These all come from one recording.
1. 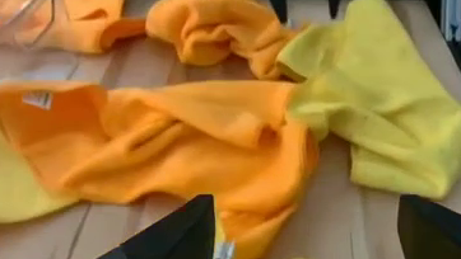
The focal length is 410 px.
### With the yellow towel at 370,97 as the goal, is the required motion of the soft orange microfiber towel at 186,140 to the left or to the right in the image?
right

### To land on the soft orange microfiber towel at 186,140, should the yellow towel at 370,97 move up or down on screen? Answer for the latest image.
down

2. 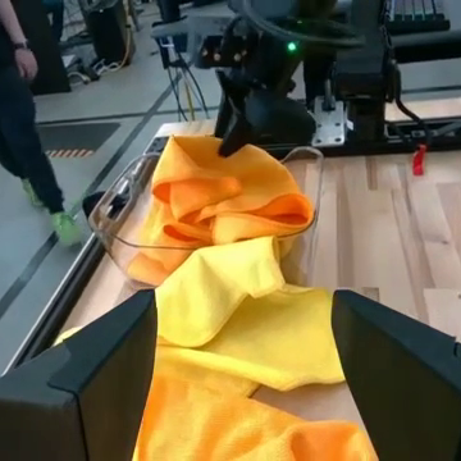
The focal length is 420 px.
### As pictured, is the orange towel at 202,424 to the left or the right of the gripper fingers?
left

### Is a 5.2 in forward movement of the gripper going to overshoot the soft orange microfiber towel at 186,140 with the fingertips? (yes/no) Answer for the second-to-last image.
no

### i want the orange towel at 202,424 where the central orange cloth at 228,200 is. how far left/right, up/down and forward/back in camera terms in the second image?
right: 1.0 in, up: 7.9 in and forward: 3.8 in

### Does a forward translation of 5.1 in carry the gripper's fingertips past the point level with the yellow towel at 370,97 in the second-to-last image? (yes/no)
no

